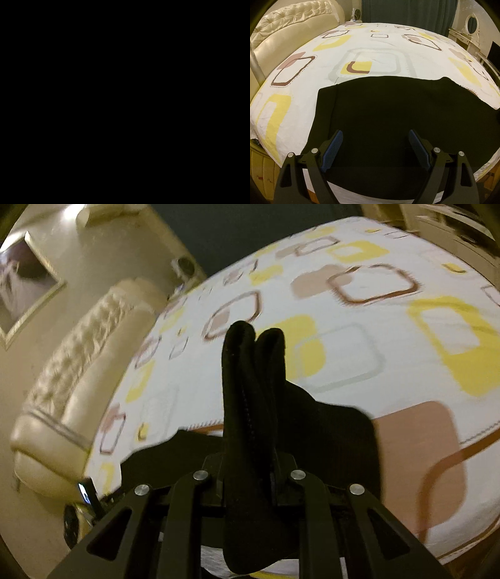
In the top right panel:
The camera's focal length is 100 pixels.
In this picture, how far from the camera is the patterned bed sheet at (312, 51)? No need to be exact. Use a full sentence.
The estimated depth of the patterned bed sheet at (312, 51) from the camera is 0.39 m.
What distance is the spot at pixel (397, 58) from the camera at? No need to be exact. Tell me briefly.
The depth of the spot at pixel (397, 58) is 0.29 m.
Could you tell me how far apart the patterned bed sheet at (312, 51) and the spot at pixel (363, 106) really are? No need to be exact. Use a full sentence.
The estimated distance from the spot at pixel (363, 106) to the patterned bed sheet at (312, 51) is 0.51 m.
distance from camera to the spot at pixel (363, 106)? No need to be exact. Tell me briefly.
The depth of the spot at pixel (363, 106) is 0.15 m.
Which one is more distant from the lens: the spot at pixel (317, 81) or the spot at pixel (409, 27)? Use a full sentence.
From the camera's viewpoint, the farther of the spot at pixel (317, 81) and the spot at pixel (409, 27) is the spot at pixel (409, 27).
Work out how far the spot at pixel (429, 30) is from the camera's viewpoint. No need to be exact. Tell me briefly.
The spot at pixel (429, 30) sits 1.90 m from the camera.
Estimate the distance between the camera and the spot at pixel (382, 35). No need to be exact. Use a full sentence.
Measured from the camera, the spot at pixel (382, 35) is 0.50 m away.
